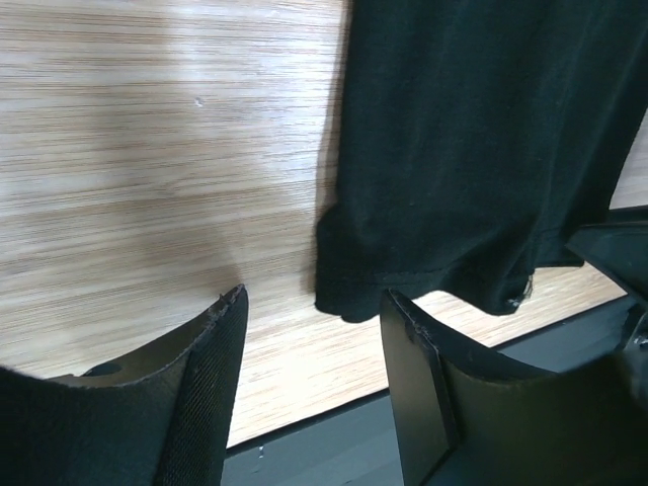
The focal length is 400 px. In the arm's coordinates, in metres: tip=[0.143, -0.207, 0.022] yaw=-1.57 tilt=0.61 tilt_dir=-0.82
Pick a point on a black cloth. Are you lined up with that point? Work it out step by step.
Black cloth: at (493, 111)
Where the gripper would land if it went straight down: (300, 275)
Offset right in the picture ≈ 0.084 m
Offset up in the picture ≈ 0.060 m
Picture right, in the arm's axes = (cos(yaw), sin(yaw)) = (cos(-1.57), sin(-1.57)) = (0.001, -1.000)
Picture up, in the arm's axes = (-sin(yaw), cos(yaw)) = (1.000, 0.001)
Move = offset right × picture right + offset up × picture up = 0.084 × (0.001, -1.000) + 0.060 × (1.000, 0.001) = (0.060, -0.084) m
New position = tip + move = (0.143, -0.207) + (0.060, -0.084) = (0.203, -0.291) m
Distance to move = √(0.060² + (-0.084)²) = 0.103 m
Lined up (within 0.02 m)? 0.103 ≥ 0.02, so no
